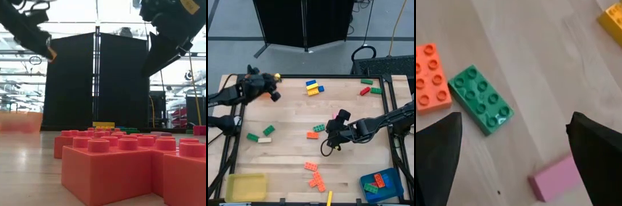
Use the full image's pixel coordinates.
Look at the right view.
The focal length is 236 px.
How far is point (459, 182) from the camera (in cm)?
20.9
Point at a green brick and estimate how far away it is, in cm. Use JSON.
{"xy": [480, 98], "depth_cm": 22.3}
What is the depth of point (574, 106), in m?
0.269
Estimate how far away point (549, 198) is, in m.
0.210
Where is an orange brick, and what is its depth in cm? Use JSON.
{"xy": [426, 77], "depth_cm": 21.6}
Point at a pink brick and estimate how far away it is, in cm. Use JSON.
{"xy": [556, 177], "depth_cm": 21.9}
